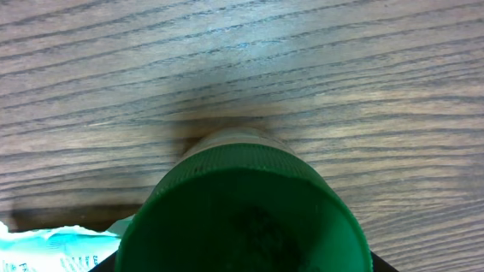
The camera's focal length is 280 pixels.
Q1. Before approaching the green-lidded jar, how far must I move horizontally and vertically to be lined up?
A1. 0.0 in left and 1.1 in up

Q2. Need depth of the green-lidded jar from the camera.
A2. About 2.5 in

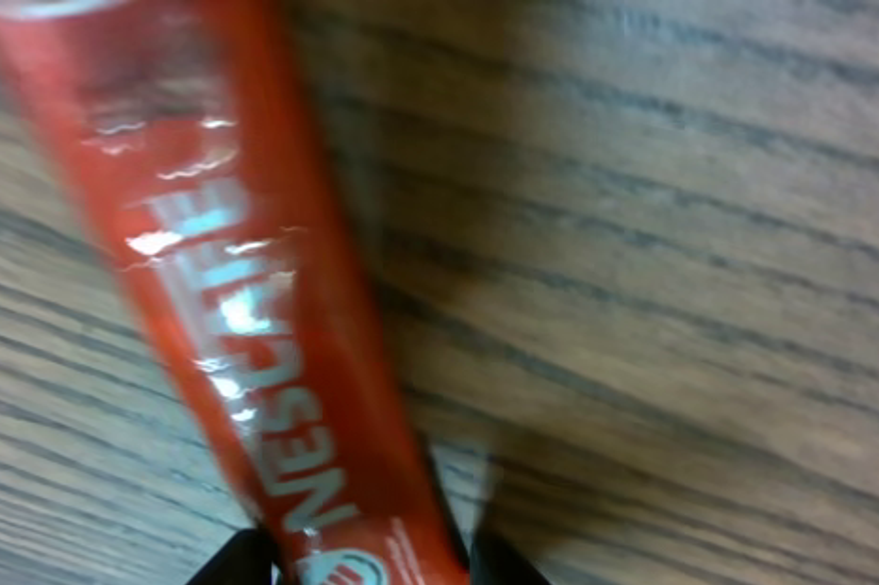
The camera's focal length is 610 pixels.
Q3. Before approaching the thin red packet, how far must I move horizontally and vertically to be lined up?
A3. 0.9 in left and 2.7 in up

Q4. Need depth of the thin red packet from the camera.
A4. About 2.4 in

